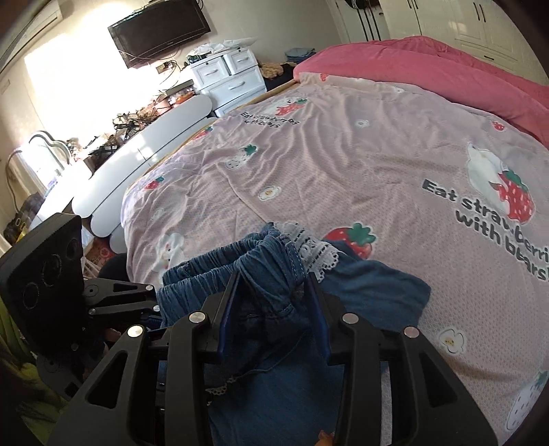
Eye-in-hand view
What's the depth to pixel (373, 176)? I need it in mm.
273 mm.
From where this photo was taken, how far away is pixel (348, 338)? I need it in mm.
67 mm.
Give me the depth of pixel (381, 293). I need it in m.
0.135 m.
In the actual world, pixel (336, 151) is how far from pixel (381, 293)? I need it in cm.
26.8 cm.
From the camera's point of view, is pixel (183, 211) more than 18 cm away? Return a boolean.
True
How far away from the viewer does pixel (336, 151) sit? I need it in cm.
33.5 cm.
